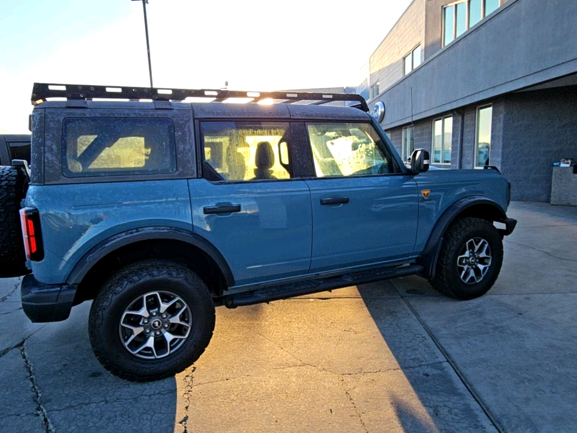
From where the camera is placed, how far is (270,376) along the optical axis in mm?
2821

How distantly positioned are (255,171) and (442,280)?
2248mm

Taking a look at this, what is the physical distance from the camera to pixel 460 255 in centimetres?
401

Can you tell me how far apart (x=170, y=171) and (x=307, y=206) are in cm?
112

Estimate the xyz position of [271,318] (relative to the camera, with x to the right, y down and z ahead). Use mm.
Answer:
(-172, 1008, 3815)

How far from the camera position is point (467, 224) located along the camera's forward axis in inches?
160

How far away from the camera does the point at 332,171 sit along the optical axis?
3503mm

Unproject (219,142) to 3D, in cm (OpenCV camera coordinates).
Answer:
(-55, -59, 305)

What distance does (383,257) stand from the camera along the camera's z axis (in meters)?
3.74

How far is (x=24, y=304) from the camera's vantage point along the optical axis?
2.48 m

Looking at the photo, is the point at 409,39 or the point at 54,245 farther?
the point at 409,39

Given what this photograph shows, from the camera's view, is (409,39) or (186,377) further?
(409,39)

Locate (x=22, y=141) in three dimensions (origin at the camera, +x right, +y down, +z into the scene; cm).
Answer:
(-473, -133, 663)

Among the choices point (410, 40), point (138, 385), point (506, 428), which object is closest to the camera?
point (506, 428)

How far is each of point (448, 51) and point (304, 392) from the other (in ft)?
40.3

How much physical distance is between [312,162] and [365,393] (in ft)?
6.04

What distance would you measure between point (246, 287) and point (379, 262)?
134 centimetres

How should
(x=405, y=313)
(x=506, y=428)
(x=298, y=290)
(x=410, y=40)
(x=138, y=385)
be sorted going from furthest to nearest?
1. (x=410, y=40)
2. (x=405, y=313)
3. (x=298, y=290)
4. (x=138, y=385)
5. (x=506, y=428)

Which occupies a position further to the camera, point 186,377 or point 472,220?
point 472,220

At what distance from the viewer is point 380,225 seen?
3.60 m

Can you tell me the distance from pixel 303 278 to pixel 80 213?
1836 mm

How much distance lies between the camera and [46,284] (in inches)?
100

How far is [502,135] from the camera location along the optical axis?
10217 millimetres
